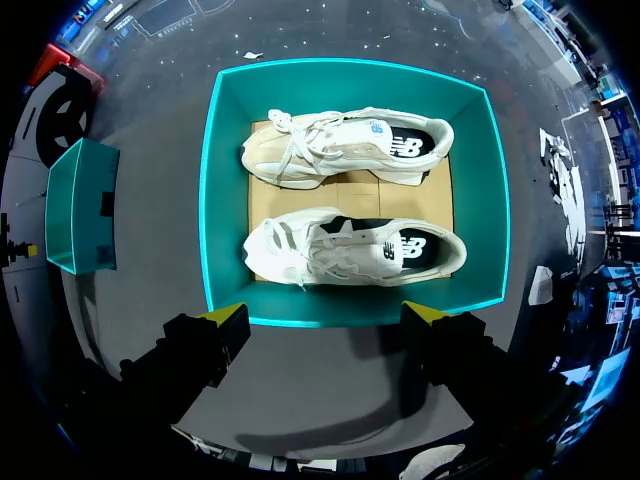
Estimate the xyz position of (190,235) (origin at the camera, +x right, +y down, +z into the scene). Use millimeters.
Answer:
(-243, 10, 331)

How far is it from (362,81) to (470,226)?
26.8 cm

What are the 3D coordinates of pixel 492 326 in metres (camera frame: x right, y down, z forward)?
(0.396, 0.228, 0.343)

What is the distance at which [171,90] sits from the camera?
1.050 feet

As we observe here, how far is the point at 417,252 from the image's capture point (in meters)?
0.277

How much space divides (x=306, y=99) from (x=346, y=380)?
0.498 metres

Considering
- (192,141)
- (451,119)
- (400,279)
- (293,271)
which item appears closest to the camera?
(400,279)

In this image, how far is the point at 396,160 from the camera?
0.229 meters

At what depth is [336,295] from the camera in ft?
0.877

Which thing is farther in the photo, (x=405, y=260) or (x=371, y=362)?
(x=371, y=362)

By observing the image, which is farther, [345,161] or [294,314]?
[345,161]

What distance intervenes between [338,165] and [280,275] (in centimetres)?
15.6

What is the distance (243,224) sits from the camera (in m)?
0.302

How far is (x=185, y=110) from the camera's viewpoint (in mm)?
323

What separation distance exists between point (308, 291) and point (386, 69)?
1.008 ft

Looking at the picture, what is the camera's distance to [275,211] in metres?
0.325

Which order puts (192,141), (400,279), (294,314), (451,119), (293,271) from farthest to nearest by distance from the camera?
(192,141) > (451,119) > (293,271) > (400,279) > (294,314)

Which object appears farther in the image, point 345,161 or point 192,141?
point 192,141

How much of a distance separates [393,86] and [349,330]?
0.388 m

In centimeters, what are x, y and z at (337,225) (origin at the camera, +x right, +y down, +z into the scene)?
(1.5, -0.5, 24.4)

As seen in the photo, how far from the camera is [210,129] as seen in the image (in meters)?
0.190

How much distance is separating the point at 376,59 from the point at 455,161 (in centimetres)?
26.0

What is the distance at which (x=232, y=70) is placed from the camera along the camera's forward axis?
0.619ft
